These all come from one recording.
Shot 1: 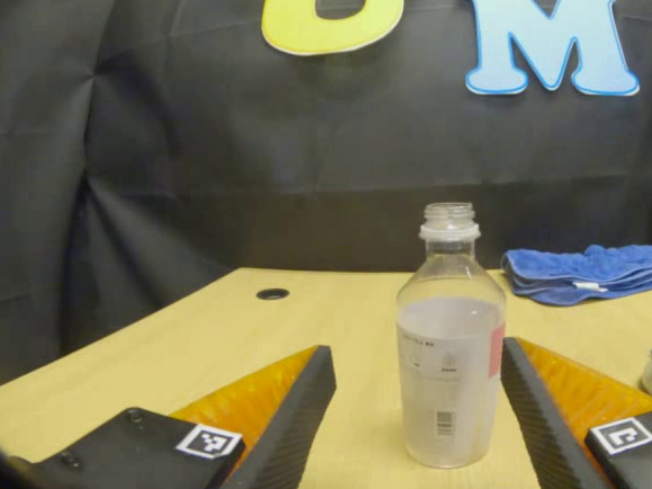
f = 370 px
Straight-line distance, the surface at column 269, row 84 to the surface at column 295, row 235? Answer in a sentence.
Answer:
The actual distance between the surface at column 269, row 84 and the surface at column 295, row 235 is close to 34.3 cm.
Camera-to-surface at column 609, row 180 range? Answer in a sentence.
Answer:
Relative to the camera, the surface at column 609, row 180 sits at a depth of 53.6 cm.
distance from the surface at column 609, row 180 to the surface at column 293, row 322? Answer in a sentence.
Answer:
distance from the surface at column 609, row 180 to the surface at column 293, row 322 is roughly 65.6 cm
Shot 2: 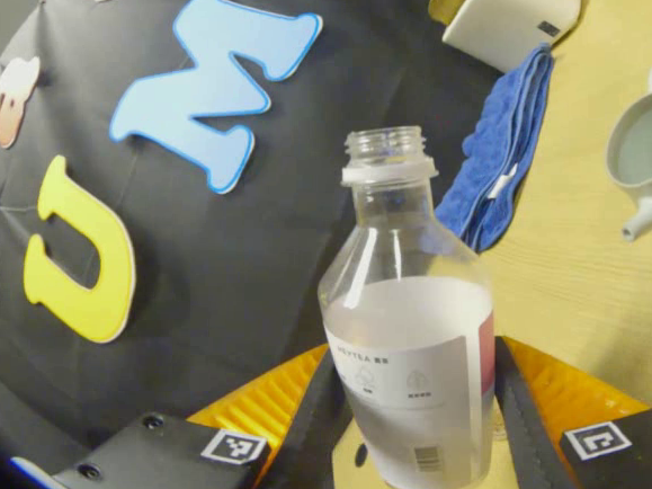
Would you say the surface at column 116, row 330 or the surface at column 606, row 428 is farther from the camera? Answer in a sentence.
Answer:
Of the surface at column 116, row 330 and the surface at column 606, row 428, the more distant from the viewpoint is the surface at column 116, row 330.
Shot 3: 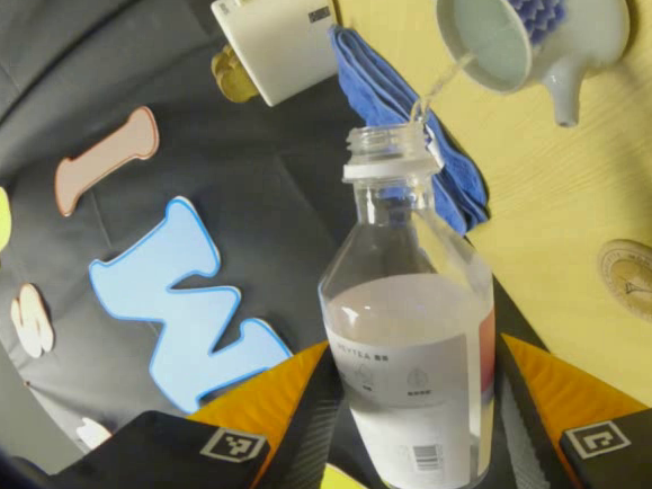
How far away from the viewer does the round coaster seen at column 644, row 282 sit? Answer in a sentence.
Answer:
Along the camera's viewing axis, the round coaster seen at column 644, row 282 is 21.1 cm out.
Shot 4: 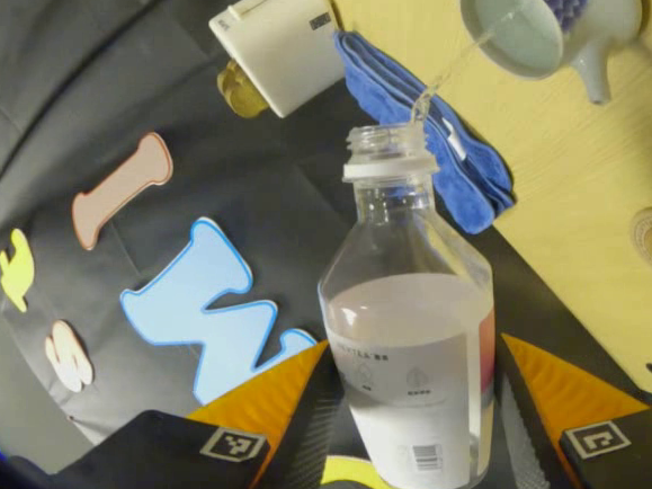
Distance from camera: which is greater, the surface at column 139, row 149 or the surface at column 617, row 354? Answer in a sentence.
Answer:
Of the pair the surface at column 139, row 149 and the surface at column 617, row 354, the one farther out is the surface at column 139, row 149.
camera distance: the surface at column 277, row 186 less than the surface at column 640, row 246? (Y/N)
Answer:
N
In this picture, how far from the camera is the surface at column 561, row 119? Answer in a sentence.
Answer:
The surface at column 561, row 119 lies at roughly 23.4 cm from the camera.
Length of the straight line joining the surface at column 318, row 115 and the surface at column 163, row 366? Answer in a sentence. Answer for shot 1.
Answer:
The straight-line distance between the surface at column 318, row 115 and the surface at column 163, row 366 is 54.1 cm.
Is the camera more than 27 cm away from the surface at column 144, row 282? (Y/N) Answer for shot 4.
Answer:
Y
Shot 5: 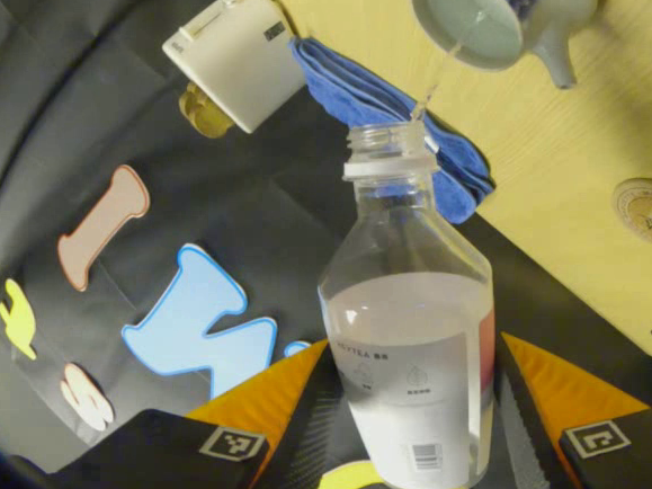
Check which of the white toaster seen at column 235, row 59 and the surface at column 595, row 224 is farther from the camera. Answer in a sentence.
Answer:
When the white toaster seen at column 235, row 59 and the surface at column 595, row 224 are compared by camera distance, the farther is the white toaster seen at column 235, row 59.
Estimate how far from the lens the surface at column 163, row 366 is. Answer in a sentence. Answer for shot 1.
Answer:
The image puts the surface at column 163, row 366 at a depth of 37.7 cm.
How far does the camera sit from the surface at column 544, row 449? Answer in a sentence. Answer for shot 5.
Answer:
Relative to the camera, the surface at column 544, row 449 sits at a depth of 6.2 cm.
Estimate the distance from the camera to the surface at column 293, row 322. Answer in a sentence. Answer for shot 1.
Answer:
The surface at column 293, row 322 sits 51.0 cm from the camera.
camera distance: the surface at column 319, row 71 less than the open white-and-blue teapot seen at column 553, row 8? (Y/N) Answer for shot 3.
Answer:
N
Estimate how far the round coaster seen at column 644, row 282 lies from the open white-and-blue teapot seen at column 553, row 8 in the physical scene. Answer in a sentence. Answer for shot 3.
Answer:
The Euclidean distance from the open white-and-blue teapot seen at column 553, row 8 to the round coaster seen at column 644, row 282 measures 26.4 cm.
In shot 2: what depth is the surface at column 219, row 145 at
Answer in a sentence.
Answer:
Measured from the camera, the surface at column 219, row 145 is 56.8 cm away.
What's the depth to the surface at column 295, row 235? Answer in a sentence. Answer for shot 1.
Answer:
The estimated depth of the surface at column 295, row 235 from the camera is 70.7 cm.
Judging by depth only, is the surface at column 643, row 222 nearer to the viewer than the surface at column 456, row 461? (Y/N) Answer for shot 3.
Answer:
N
